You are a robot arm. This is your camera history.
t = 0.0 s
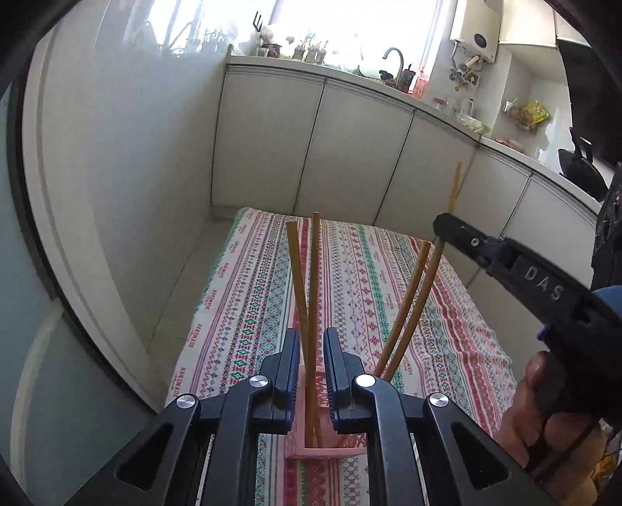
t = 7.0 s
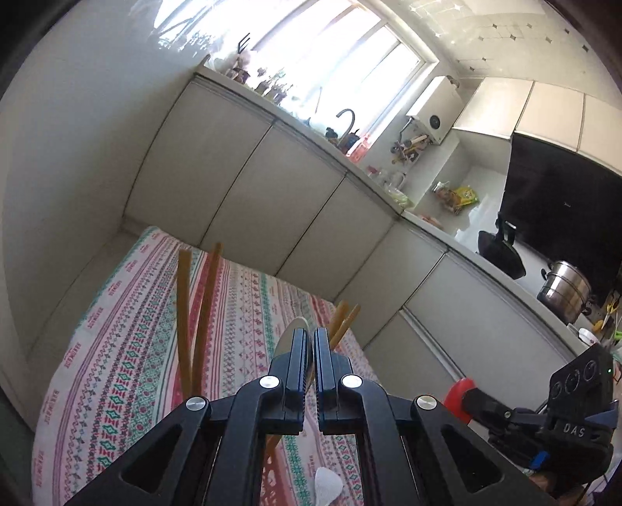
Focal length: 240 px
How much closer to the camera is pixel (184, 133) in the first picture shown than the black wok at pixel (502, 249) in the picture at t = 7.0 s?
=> 29.2 cm
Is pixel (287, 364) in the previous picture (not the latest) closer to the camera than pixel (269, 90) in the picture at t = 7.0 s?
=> yes
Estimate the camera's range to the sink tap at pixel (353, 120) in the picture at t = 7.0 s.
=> 123.1 cm
